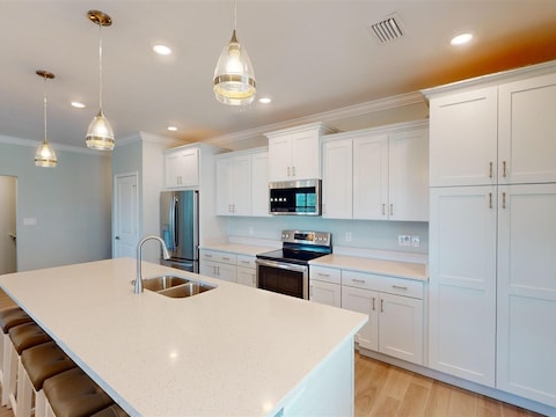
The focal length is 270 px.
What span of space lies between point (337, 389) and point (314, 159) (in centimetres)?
234

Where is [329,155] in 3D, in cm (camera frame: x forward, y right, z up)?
(313, 58, 60)

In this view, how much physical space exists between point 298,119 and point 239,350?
3.13 meters

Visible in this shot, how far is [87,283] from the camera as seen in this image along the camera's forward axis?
6.55 feet

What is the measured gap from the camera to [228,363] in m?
0.99

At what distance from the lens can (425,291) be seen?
231 cm

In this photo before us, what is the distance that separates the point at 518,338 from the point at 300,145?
8.42 ft

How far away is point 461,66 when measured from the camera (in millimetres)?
2255

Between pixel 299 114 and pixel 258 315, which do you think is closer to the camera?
pixel 258 315

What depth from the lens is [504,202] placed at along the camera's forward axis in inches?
77.6

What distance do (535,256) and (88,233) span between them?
6.79m

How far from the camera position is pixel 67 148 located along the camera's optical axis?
521 cm

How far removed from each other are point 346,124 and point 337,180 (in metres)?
0.78

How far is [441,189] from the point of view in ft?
7.24

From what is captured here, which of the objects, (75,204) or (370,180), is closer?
(370,180)

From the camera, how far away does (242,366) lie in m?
0.97

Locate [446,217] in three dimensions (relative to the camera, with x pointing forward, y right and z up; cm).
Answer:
(219, 134, -7)

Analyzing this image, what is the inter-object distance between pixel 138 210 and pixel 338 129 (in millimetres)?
3345

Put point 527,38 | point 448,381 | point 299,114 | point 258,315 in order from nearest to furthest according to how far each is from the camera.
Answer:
1. point 258,315
2. point 527,38
3. point 448,381
4. point 299,114

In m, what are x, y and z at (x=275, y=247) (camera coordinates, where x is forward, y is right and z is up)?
(3.96, -0.05, -0.56)

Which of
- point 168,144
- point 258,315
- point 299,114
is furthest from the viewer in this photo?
point 168,144

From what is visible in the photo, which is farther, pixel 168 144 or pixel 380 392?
pixel 168 144

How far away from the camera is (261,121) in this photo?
372 centimetres
